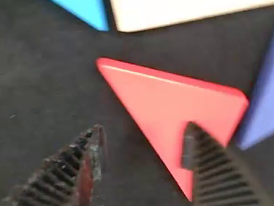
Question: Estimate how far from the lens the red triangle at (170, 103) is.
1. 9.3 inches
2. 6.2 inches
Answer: 2

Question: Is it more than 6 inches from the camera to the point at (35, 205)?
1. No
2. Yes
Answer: 1

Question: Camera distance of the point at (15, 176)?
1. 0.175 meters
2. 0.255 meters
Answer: 1

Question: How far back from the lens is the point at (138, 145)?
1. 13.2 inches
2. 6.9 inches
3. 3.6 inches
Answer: 2

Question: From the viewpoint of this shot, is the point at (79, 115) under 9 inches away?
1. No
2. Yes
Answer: 2

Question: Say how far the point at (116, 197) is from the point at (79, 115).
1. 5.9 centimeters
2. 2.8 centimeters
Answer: 1

